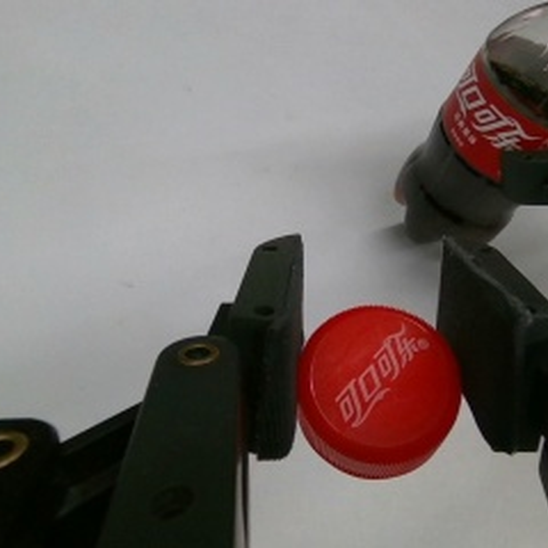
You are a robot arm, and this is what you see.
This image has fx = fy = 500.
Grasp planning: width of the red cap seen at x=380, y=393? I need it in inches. About 1.2in.
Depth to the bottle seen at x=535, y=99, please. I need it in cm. About 19.9cm.
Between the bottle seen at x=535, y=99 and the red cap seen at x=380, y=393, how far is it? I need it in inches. About 6.4in.
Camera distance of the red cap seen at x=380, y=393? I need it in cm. About 8.8cm.
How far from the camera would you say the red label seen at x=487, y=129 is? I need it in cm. About 21.3cm.
